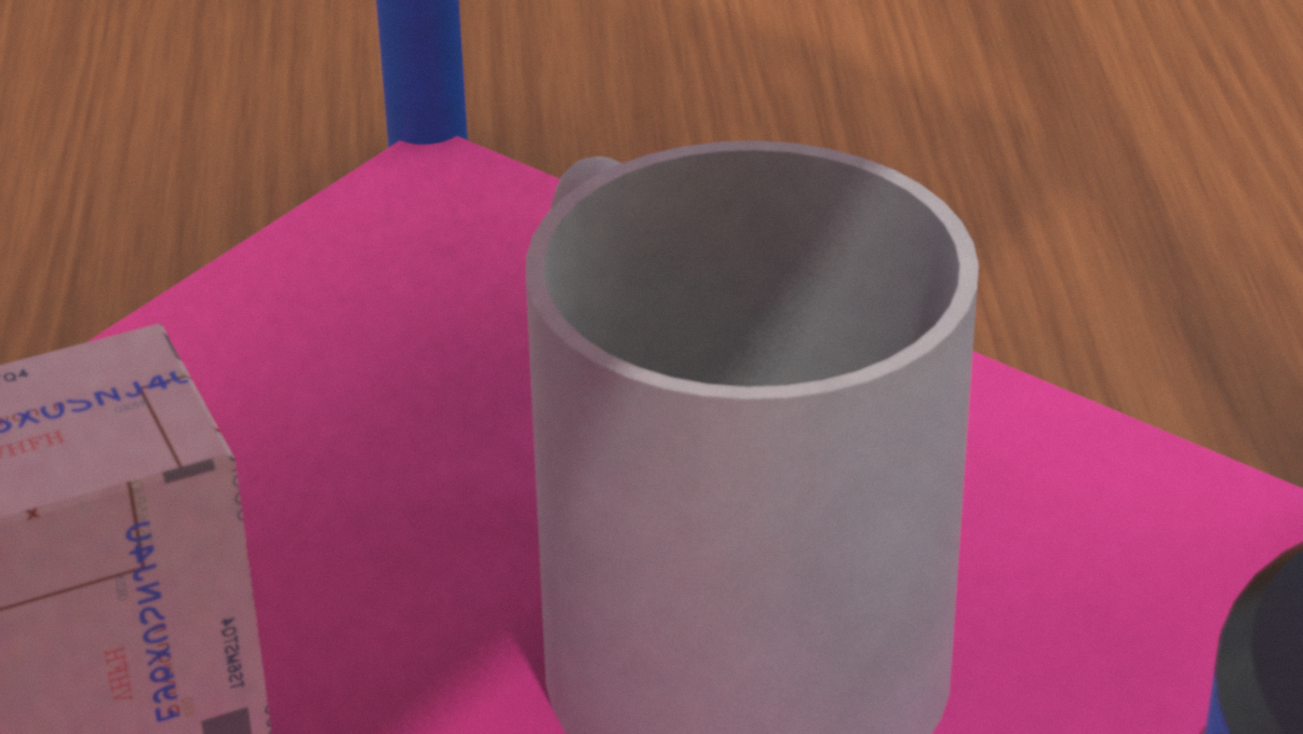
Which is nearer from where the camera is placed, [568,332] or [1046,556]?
[568,332]

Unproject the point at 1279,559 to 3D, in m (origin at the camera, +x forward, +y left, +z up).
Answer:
(0.376, -0.085, -0.026)

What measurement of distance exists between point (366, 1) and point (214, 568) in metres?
0.33

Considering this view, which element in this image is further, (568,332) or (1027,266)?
(1027,266)

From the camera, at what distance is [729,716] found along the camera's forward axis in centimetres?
46.0

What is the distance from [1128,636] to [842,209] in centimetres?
9.8

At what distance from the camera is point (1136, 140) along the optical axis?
0.66 meters

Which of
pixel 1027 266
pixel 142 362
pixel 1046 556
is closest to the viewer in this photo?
pixel 142 362

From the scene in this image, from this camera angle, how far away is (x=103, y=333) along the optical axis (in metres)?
0.59

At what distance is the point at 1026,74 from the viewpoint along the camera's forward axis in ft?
2.25

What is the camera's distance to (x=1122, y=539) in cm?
52.9

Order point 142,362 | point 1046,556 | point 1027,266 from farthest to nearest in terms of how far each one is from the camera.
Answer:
point 1027,266, point 1046,556, point 142,362

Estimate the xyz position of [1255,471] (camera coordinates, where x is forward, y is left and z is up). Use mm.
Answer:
(545, -118, -21)

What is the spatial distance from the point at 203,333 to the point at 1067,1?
25.4 cm

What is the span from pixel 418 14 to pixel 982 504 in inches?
7.07

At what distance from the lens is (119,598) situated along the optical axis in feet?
1.36

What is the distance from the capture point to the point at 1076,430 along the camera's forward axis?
1.826 feet

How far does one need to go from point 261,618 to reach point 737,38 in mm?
247

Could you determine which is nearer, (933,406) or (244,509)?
(933,406)

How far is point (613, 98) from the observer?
2.232 ft

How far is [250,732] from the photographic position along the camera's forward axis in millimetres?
442

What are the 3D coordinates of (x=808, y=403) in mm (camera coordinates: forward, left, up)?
(422, -24, -6)

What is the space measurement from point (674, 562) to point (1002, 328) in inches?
7.03
